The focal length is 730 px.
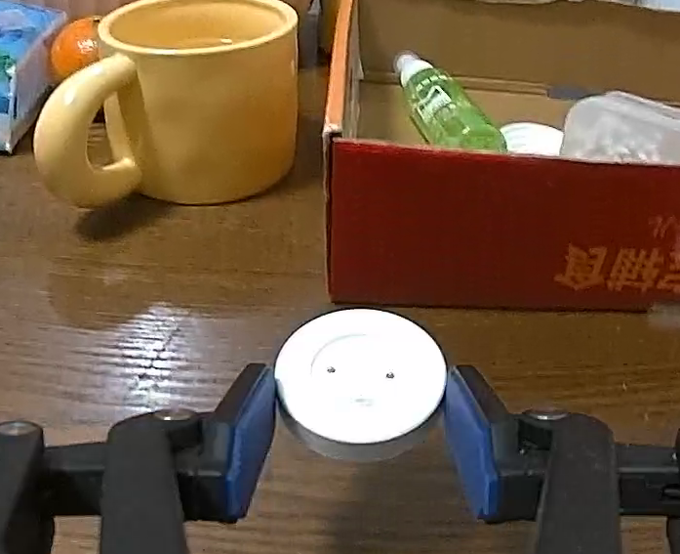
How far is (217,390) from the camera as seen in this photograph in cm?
24.3

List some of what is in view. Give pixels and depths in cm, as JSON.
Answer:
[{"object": "red box", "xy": [562, 237], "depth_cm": 25.4}, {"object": "white disc lid", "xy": [362, 384], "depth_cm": 15.4}]

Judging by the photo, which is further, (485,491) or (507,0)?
(507,0)

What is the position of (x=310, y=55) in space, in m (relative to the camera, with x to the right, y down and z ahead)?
(-0.020, -0.149, 0.477)

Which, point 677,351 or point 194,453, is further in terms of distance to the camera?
point 677,351

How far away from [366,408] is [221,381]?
4.26 inches

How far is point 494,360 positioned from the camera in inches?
10.14

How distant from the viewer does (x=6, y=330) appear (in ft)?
0.852

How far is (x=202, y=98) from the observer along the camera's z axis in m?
0.300

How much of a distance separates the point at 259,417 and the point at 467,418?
3.7 centimetres

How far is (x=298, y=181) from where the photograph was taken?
0.354 m

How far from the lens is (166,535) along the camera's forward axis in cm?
7.4

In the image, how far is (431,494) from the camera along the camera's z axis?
21.2cm

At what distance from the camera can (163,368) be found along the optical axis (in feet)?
0.818

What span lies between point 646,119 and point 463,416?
8.51 inches

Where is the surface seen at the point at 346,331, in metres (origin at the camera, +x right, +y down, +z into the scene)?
(0.002, 0.012, 0.165)

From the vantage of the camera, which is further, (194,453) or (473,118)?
(473,118)

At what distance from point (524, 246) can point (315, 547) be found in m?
0.129
